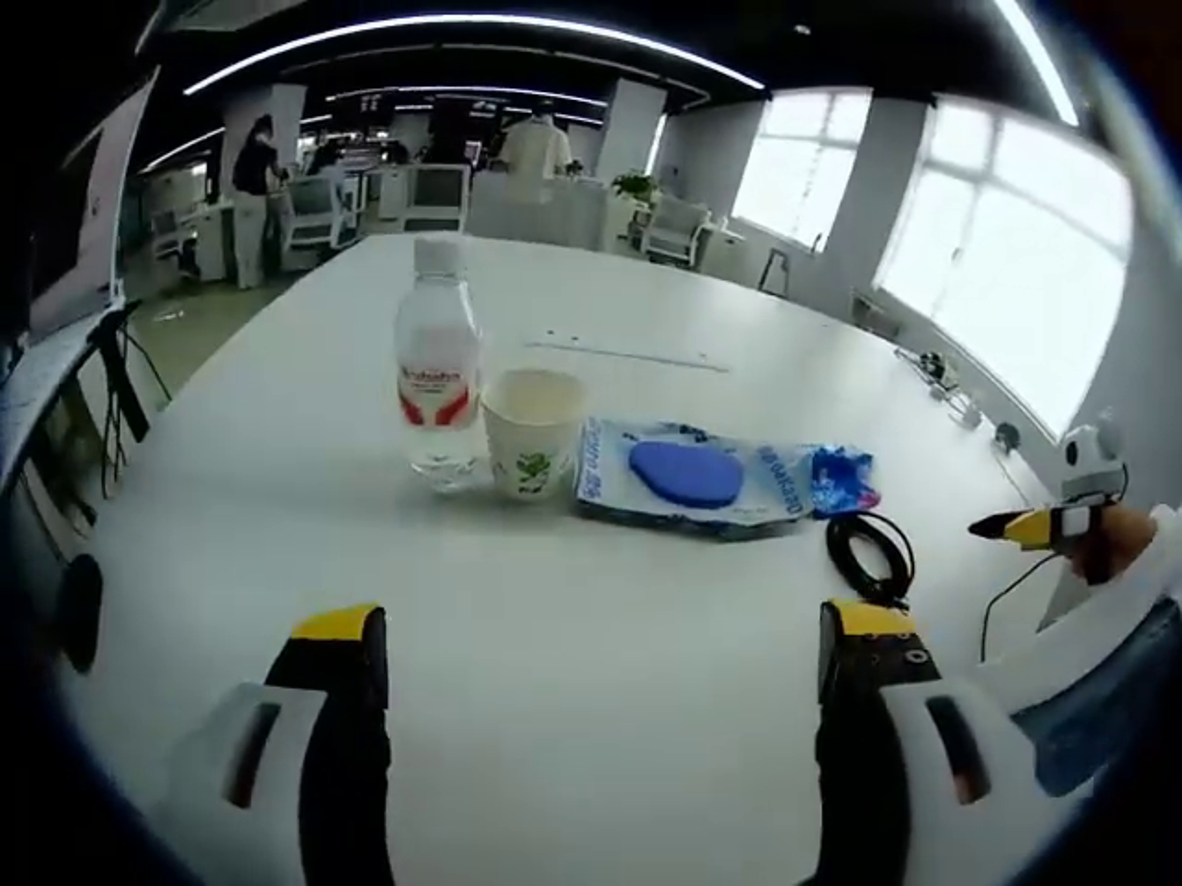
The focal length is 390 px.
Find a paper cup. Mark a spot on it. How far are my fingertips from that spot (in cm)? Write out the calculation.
Where the fingertips would meet: pixel (596, 587), depth ~ 12.4 cm
Paper cup: pixel (530, 405), depth ~ 25.2 cm
Ahead = object depth - fingertip depth = 25.2 - 12.4 = 12.8 cm
Right of the fingertips ~ -4.5 cm
Down from the fingertips ~ -7.2 cm
Straight-line distance = sqrt(ahead**2 + right**2 + down**2) = sqrt(12.8**2 + (-4.5)**2 + (-7.2)**2) = 15.4 cm
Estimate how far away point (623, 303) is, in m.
0.674
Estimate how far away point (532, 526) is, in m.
0.267
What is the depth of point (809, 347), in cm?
77.9
